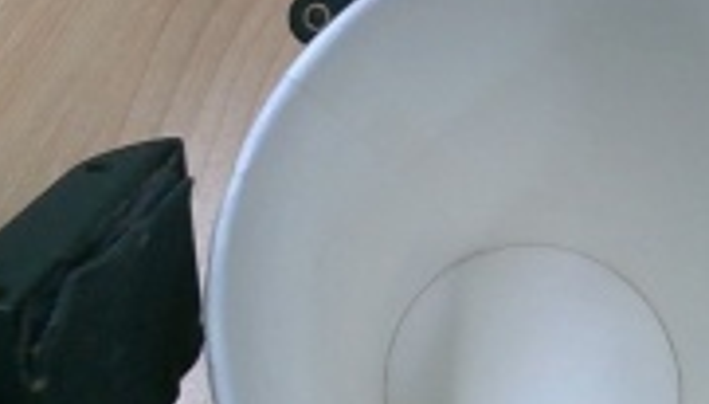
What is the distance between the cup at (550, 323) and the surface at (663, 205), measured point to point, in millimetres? Around 24 mm.
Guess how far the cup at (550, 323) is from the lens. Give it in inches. The depth is 4.5 in.
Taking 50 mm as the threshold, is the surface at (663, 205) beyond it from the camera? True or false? true
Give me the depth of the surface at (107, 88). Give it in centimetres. That's 29.1 cm.
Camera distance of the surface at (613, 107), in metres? The surface at (613, 107) sits about 0.097 m away.
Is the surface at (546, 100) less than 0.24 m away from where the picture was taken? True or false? true
